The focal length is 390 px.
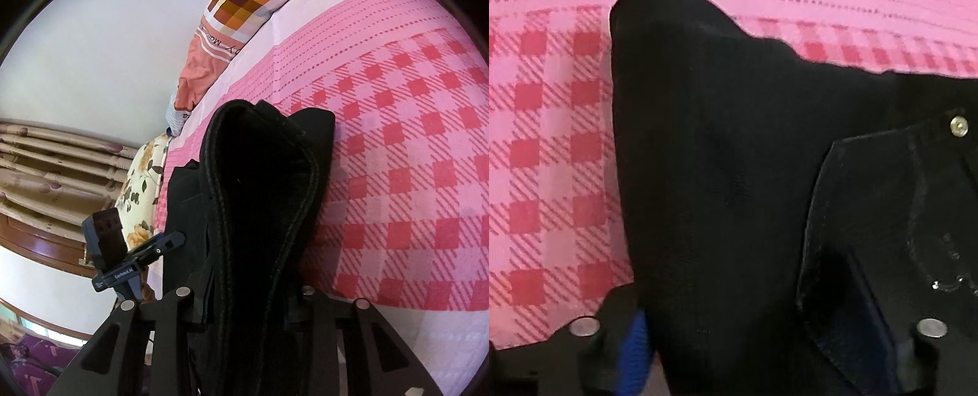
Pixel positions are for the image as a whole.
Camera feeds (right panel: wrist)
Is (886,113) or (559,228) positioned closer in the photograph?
(559,228)

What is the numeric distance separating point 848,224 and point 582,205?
0.332ft

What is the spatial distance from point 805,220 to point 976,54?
0.876 feet

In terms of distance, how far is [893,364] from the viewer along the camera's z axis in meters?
0.070

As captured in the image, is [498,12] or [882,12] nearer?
[498,12]

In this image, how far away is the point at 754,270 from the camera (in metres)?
0.124

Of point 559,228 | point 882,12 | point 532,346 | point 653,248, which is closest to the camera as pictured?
point 532,346

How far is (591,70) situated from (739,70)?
71 millimetres

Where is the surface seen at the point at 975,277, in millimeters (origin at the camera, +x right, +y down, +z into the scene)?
(104, 38, 143)

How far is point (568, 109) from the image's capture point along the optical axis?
15.0 cm

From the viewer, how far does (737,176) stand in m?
0.130

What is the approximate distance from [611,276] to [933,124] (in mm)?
152

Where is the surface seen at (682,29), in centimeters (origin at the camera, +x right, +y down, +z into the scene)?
(-2.0, -6.2, 13.2)

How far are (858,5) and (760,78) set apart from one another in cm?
15.4

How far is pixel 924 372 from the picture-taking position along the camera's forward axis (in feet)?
0.220

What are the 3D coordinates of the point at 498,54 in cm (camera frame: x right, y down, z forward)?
(-11.2, -6.4, 14.8)

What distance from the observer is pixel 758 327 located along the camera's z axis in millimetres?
119

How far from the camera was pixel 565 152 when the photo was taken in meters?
0.144

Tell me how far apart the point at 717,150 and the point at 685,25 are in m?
0.050

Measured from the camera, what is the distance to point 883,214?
0.484 ft

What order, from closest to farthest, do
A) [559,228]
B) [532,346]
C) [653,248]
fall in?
[532,346], [653,248], [559,228]

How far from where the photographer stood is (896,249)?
145 mm

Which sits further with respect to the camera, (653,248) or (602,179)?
(602,179)
